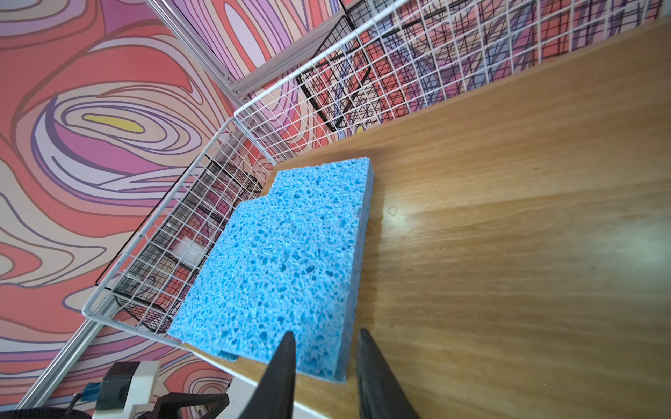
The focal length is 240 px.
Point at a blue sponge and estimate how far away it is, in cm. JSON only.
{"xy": [278, 278], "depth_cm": 13.9}
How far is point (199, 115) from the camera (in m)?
0.632
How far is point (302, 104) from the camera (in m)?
0.618
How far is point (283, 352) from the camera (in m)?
0.079
